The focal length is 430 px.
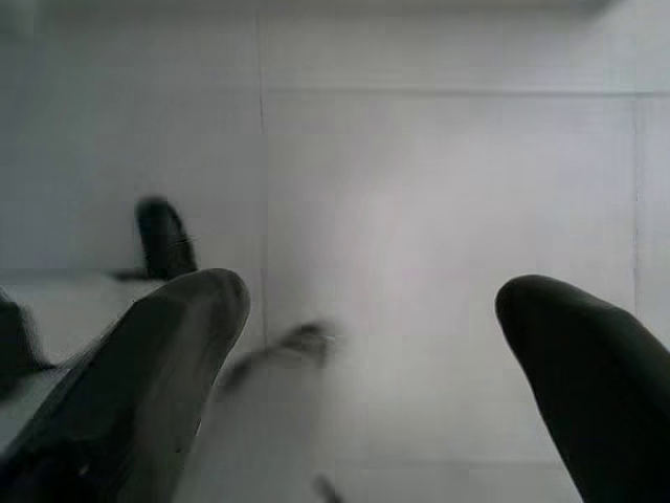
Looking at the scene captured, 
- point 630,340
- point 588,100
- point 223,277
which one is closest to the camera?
point 630,340

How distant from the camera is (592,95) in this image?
0.635 meters

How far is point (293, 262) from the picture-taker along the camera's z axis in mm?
653

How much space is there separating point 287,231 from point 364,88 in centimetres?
24.5

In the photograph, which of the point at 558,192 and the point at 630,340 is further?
the point at 558,192

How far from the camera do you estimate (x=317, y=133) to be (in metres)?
0.651

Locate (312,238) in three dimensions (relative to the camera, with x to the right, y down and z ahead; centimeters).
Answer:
(-3.6, -1.3, 65.2)

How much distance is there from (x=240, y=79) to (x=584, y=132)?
531 millimetres

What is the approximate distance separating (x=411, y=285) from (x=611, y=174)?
13.58 inches

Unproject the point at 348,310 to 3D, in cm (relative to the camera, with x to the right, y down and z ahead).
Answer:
(1.9, 9.8, 65.4)

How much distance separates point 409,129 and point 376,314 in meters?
0.286

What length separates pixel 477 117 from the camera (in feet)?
2.099

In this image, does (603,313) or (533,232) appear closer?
(603,313)

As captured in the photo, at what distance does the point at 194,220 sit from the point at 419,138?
37.0 cm

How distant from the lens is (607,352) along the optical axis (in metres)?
0.067

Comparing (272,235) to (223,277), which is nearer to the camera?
(223,277)

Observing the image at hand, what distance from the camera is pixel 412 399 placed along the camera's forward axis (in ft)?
2.156

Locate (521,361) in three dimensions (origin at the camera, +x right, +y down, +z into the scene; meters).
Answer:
(0.042, 0.026, 0.096)

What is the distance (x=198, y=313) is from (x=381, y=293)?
0.588 metres

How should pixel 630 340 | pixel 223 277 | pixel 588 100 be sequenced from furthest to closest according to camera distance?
pixel 588 100
pixel 223 277
pixel 630 340

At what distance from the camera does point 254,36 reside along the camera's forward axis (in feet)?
2.124

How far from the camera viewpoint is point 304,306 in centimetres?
65.3

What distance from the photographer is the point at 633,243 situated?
646 millimetres
